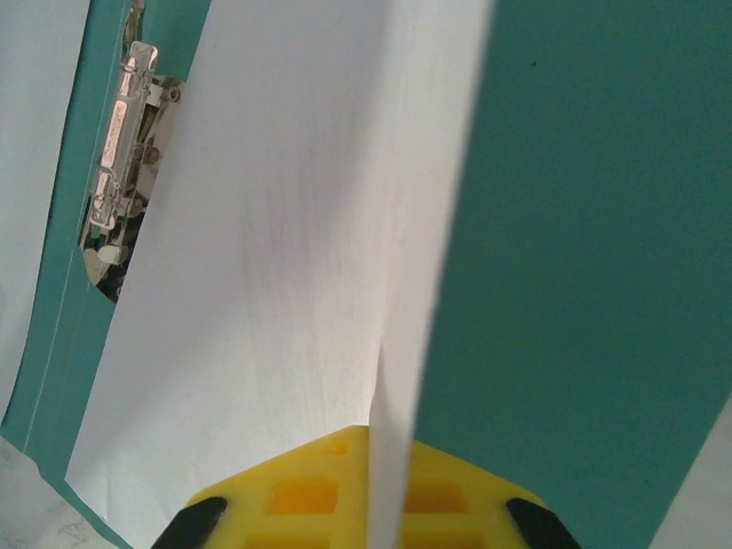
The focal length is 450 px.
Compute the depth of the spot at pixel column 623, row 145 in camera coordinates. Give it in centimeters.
12.1 centimeters
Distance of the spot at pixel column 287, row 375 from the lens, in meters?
0.168 meters
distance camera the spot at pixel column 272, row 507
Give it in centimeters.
7.1 centimeters
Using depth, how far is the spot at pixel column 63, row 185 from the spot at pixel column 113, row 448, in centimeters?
12.8 centimeters
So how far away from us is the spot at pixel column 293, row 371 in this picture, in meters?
0.166 meters
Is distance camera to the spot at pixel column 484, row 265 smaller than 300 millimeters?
Yes
